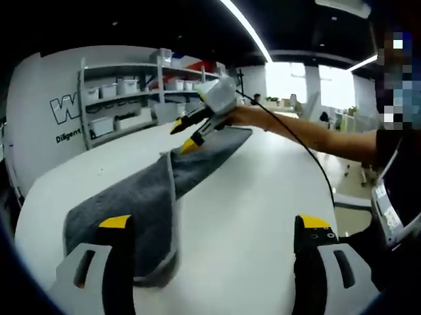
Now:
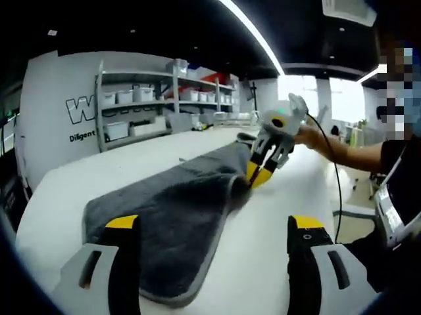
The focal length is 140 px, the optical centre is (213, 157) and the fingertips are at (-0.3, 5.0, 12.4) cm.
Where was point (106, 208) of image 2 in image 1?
[84, 217]
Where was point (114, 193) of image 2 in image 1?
[92, 199]
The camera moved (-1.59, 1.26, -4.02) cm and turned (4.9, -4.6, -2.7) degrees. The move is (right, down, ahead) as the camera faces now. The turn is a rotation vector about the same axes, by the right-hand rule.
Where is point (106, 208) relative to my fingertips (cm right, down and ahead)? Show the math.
In image 1: (84, 217)
Lens distortion: too large to triangulate
Depth ≈ 19.9 cm
Right of the camera ≈ -21.0 cm
Down from the camera ≈ 10.1 cm
From the fingertips = (right, down, depth) - fingertips = (-21.0, 10.1, 19.9) - (-0.3, 5.0, 12.4) = (-20.7, 5.1, 7.5) cm
Is that point where the fingertips would close? no
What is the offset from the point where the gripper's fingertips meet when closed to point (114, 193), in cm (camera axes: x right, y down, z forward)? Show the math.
In image 1: (92, 199)
Lens distortion: too large to triangulate
Depth ≈ 25.8 cm
Right of the camera ≈ -23.2 cm
Down from the camera ≈ 8.5 cm
From the fingertips = (right, down, depth) - fingertips = (-23.2, 8.5, 25.8) - (-0.3, 5.0, 12.4) = (-22.9, 3.5, 13.4) cm
Is that point where the fingertips would close? no
